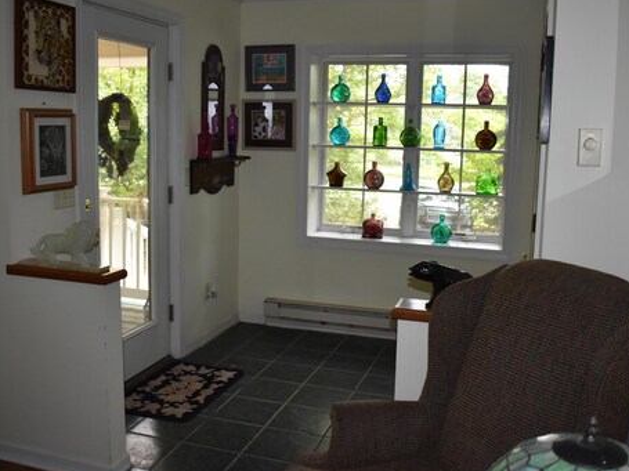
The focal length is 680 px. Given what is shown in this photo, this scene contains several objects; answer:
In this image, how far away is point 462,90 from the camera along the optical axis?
15.2 ft

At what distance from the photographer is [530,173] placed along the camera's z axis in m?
4.50

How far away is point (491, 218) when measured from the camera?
472cm

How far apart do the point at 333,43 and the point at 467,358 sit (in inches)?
127

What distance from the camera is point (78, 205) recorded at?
3.22 metres

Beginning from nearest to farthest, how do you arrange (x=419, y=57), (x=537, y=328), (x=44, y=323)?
(x=537, y=328)
(x=44, y=323)
(x=419, y=57)

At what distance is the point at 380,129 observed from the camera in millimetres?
4767

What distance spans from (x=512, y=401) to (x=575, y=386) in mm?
186

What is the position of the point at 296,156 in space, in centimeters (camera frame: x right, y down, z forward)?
(-13, -57, 491)

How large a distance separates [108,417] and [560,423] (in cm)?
179

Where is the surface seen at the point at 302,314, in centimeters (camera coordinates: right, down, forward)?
(-9, 57, 498)

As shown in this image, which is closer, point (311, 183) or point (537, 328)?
point (537, 328)

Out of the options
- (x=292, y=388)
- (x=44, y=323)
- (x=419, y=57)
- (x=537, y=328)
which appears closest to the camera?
(x=537, y=328)

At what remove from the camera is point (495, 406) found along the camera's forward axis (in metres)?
1.85

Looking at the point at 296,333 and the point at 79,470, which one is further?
the point at 296,333

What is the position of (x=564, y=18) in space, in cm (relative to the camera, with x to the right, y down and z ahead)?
(77, -67, 210)

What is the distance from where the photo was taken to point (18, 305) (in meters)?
2.85

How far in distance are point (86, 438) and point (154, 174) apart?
168 centimetres

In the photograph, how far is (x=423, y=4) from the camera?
4539mm

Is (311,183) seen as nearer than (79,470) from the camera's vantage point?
No

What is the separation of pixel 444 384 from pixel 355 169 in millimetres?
3023

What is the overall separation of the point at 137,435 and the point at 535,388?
6.86 ft

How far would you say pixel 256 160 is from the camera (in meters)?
5.01
